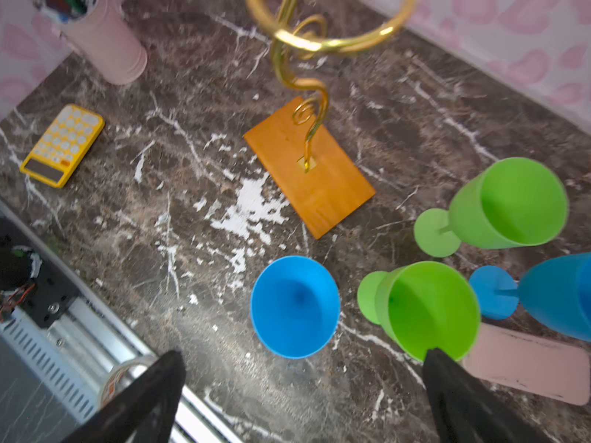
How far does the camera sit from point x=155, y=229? 42.4 cm.
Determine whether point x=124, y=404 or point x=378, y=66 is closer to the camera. Point x=124, y=404.
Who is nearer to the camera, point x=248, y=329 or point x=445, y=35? Point x=248, y=329.
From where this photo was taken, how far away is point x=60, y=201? 44.6 cm.
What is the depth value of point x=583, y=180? 39.7 cm.
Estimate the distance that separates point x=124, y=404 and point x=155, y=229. 40.5 cm.
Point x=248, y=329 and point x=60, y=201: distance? 39.5 cm.
